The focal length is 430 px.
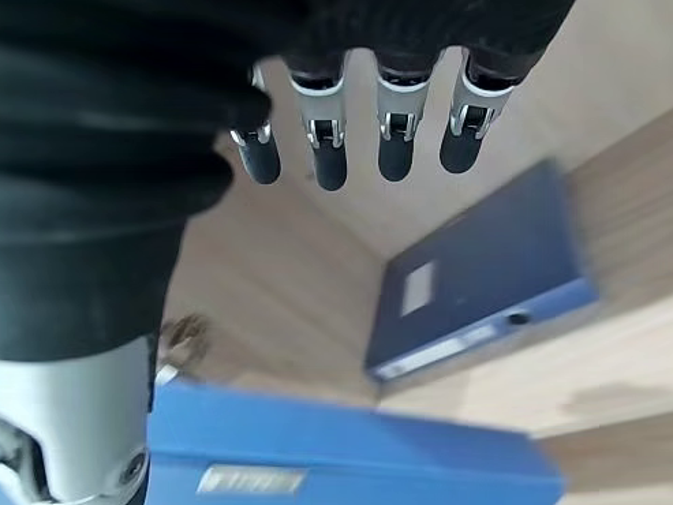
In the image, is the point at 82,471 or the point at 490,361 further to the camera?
the point at 490,361

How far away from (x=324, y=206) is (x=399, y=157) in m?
0.47

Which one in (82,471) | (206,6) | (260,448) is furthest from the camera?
(260,448)

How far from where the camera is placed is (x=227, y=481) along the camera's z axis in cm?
14.2

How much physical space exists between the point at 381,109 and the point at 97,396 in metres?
0.12

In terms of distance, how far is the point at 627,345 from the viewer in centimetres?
37.8

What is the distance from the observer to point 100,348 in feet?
0.19

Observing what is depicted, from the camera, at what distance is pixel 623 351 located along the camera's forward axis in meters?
0.38

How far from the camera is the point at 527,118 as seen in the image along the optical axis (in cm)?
51.0

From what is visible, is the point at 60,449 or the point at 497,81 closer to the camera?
the point at 60,449

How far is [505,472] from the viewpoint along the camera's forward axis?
0.18 metres

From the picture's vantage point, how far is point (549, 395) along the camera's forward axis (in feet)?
1.32

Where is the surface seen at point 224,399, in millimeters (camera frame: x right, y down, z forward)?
(-41, 54, 154)

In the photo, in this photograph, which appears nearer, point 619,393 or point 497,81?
point 497,81

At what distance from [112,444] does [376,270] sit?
0.62 metres

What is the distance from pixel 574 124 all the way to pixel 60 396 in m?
0.57

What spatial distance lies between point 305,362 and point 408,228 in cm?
26.0

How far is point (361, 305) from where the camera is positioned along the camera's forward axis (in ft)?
2.06

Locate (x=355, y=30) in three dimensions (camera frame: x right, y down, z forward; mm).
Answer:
(3, -35, 70)

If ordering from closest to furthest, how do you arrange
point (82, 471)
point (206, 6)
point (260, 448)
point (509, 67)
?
point (206, 6) < point (82, 471) < point (509, 67) < point (260, 448)

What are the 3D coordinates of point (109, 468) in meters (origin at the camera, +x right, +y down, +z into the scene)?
(-0.041, 0.039, 0.075)

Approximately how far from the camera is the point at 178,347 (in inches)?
16.00

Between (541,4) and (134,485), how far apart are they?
0.11 m
